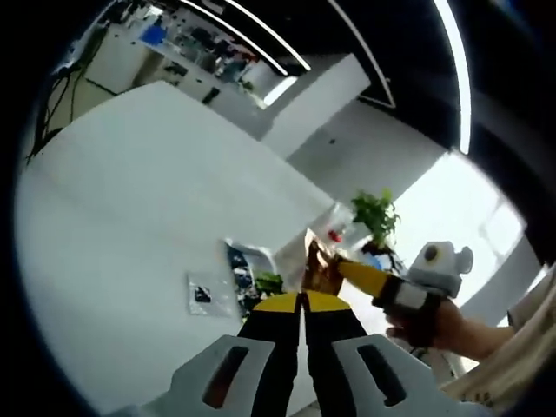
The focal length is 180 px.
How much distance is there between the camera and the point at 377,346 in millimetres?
51

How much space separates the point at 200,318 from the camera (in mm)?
180

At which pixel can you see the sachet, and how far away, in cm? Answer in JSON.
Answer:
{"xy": [248, 274], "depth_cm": 29.7}

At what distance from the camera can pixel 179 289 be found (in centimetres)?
18.5

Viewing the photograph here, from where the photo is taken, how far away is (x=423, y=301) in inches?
5.25

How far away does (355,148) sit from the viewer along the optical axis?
2.888 meters

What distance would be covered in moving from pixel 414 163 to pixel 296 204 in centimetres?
239.2

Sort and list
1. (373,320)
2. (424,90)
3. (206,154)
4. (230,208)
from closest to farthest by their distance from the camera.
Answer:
(230,208) → (206,154) → (373,320) → (424,90)

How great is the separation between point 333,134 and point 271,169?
2829mm

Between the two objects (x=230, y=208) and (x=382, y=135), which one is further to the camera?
(x=382, y=135)

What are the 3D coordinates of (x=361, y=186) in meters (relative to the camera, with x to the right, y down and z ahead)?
(0.995, -0.416, 2.687)

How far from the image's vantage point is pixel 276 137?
8.810ft

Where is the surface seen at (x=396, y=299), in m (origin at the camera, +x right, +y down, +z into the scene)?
(0.094, 0.081, 0.141)

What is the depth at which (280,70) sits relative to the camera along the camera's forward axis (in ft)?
15.041

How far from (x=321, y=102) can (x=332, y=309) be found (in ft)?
9.658

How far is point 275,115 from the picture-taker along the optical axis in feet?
7.966

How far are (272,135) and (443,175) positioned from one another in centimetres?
261.8

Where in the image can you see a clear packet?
(209,294)

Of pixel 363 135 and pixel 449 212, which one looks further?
pixel 363 135
